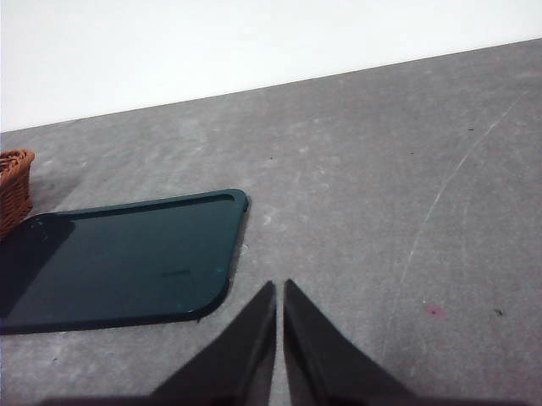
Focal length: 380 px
Q: how far ahead of the gripper tips is the dark tray near 128,263 along its axis
(in millimeters)
A: 193 millimetres.
Q: Give the lateral move that would center the gripper on the dark tray near 128,263. (in millimeters)
A: 133 millimetres to the left or so.
